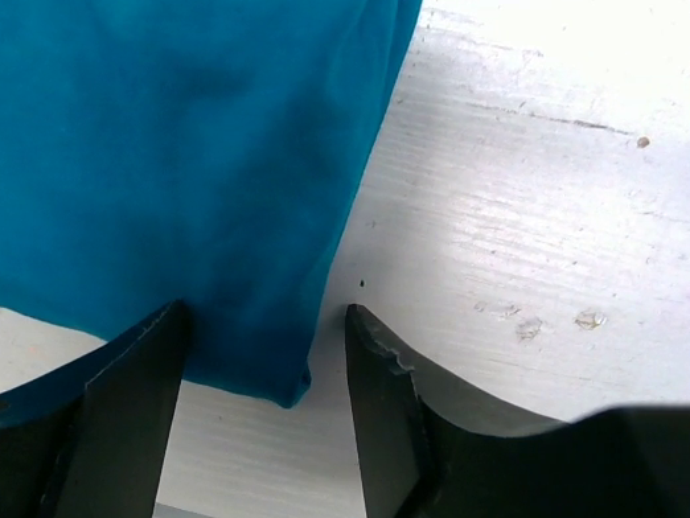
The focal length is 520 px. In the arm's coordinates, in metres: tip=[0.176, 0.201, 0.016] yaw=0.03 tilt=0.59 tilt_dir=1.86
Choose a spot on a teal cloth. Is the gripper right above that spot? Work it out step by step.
Teal cloth: at (118, 126)
Where the gripper would land: (265, 317)
Offset right in the picture ≈ -0.038 m
Offset up in the picture ≈ 0.053 m
Picture right, in the arm's axes = (cos(yaw), sin(yaw)) = (cos(0.03), sin(0.03)) = (1.000, 0.030)
Picture up, in the arm's axes = (-sin(yaw), cos(yaw)) = (-0.030, 1.000)
Move = offset right * picture right + offset up * picture up = -0.038 * (1.000, 0.030) + 0.053 * (-0.030, 1.000) = (-0.040, 0.052) m
Target = tip + move = (0.176, 0.201) + (-0.040, 0.052) = (0.136, 0.253) m
Distance to move = sqrt((-0.040)^2 + 0.052^2) = 0.066 m
Lined up (within 0.02 m)? 0.066 >= 0.02, so no
